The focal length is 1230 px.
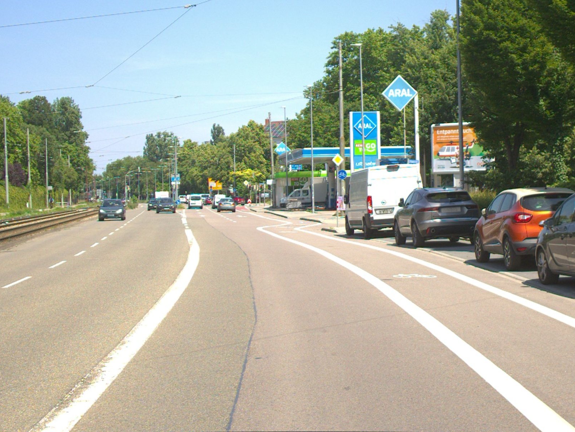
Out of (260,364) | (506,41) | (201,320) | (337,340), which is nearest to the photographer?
(260,364)

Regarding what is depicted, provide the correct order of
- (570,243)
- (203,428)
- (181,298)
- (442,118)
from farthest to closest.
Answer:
(442,118) > (570,243) > (181,298) > (203,428)

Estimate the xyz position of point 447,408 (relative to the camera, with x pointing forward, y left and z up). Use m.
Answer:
(8.88, -1.15, -1.38)

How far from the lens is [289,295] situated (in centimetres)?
1854

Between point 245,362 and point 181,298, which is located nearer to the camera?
point 245,362

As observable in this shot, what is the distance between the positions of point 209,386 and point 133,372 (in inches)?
33.2

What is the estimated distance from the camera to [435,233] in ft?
109

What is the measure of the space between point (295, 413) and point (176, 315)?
265 inches

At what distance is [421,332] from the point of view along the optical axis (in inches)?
542

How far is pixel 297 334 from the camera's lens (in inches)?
525

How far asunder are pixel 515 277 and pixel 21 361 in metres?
13.8

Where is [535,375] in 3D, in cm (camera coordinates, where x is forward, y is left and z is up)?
(1069, -216, -138)

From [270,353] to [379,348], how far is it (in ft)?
4.07

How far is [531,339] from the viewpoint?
13.4 metres

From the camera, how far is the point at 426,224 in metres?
34.1

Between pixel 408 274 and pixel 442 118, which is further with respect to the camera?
pixel 442 118

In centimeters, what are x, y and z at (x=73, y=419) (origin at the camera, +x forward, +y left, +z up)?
(827, 143, -135)

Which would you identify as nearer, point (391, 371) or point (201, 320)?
point (391, 371)

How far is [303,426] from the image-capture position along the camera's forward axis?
8038 millimetres

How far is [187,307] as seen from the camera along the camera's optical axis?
1616cm

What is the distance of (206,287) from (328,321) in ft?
17.4

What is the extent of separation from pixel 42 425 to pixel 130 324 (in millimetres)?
6189

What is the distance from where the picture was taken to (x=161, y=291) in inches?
751
